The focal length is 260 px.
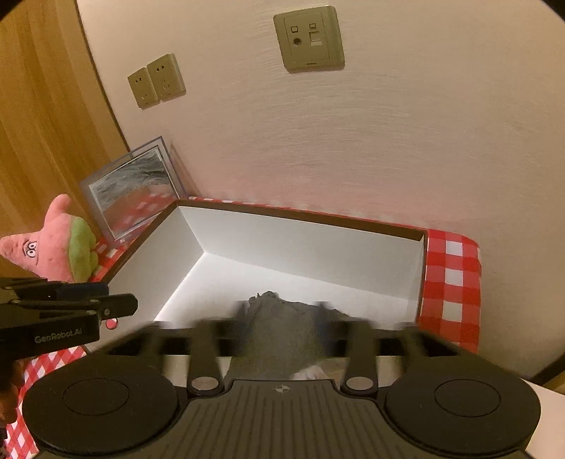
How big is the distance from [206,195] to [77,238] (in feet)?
1.023

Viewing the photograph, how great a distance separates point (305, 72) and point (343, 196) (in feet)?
0.680

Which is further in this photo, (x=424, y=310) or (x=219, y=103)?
(x=219, y=103)

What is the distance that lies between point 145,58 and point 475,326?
0.701 m

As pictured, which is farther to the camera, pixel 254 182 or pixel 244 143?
pixel 254 182

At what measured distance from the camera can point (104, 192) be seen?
47.5cm

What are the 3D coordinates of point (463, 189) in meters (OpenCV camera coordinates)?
(0.257, -0.078, 0.302)

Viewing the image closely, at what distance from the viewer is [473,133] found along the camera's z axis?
0.246m

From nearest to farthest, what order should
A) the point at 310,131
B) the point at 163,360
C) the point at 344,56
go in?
the point at 163,360
the point at 344,56
the point at 310,131

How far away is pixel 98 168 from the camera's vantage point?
1.767ft

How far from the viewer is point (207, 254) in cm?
43.8

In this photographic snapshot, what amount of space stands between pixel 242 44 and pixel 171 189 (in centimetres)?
33.9

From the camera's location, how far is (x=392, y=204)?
0.385 metres

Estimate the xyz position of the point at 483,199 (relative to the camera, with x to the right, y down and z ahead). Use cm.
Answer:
(29.0, -6.4, 29.3)

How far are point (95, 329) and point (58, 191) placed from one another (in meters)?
0.557

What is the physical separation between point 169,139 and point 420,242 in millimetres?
531

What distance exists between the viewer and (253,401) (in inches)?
1.96

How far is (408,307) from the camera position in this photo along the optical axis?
0.921 feet

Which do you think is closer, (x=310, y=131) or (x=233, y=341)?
(x=233, y=341)

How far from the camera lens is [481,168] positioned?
268mm

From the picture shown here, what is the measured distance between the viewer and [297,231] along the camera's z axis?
0.297 metres

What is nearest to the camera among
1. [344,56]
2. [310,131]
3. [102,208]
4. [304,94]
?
[344,56]

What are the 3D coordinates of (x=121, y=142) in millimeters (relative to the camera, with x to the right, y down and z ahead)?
(-435, -275, 582)
